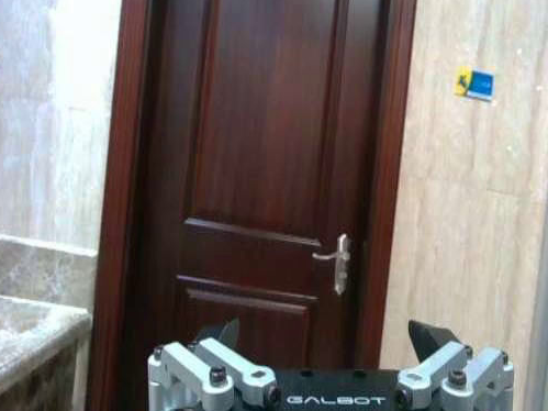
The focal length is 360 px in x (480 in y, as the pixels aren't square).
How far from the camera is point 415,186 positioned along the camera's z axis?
1.038 meters

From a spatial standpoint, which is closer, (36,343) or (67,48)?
(36,343)

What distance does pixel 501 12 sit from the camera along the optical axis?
41.24 inches

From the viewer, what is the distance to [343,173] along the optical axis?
3.710 ft

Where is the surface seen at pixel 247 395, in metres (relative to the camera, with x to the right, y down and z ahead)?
(-0.009, 0.050, 0.127)

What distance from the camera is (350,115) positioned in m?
1.133

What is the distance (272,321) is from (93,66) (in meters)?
0.755

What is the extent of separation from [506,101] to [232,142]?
0.866 m

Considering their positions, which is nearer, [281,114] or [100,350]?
[100,350]

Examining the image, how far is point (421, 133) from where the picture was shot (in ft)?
3.413

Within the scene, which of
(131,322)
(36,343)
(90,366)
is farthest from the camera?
(131,322)

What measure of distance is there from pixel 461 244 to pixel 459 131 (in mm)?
261

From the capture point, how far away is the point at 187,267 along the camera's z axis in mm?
1121

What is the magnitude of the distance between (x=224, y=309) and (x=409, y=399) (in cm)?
104.2

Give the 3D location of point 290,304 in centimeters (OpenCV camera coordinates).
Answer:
(5.6, 23.6, 112.3)

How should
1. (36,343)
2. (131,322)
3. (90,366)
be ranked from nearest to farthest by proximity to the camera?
(36,343)
(90,366)
(131,322)

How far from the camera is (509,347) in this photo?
1018mm

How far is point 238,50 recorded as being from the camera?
3.707ft

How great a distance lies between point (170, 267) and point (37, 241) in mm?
345

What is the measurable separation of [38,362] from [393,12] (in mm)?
1117

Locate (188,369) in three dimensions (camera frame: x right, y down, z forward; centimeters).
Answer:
(-3.2, 4.7, 13.9)

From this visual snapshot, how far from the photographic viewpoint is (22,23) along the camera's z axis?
40.78 inches

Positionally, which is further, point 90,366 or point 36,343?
point 90,366
